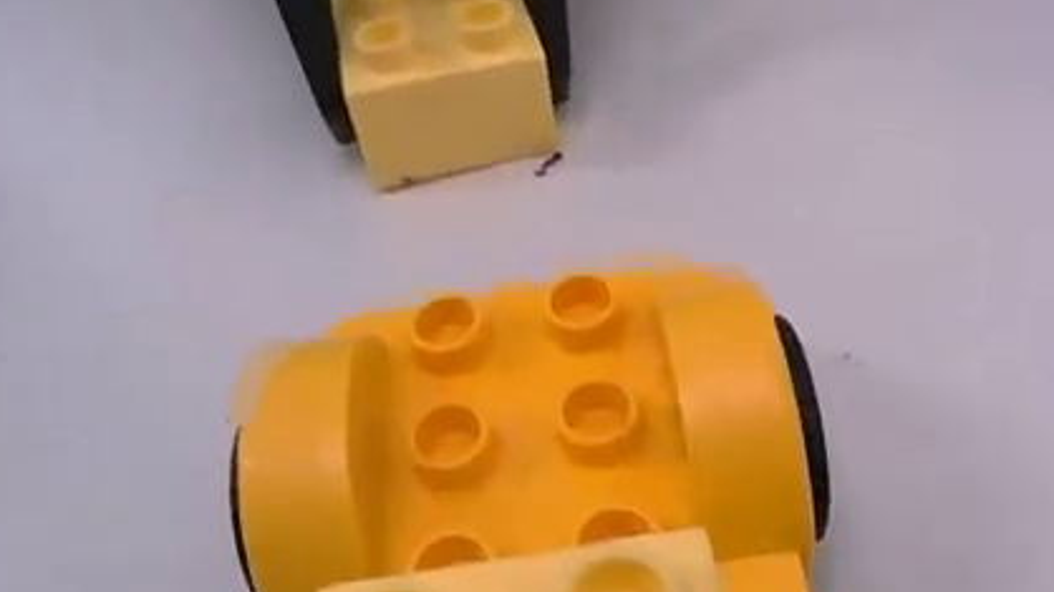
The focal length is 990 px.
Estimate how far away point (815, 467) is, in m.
0.103
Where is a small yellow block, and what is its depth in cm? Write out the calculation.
Pixel: (447, 91)
Opposite edges: (343, 87), (537, 43)
Size in pixels = √((537 − 343)² + (87 − 43)²) = 199 px
Physical size ≈ 3.1 cm
Depth = focal length × physical size ÷ size in pixels = 990 × 3.1 ÷ 199 = 15.4 cm
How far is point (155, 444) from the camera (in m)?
0.140
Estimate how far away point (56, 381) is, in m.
0.150
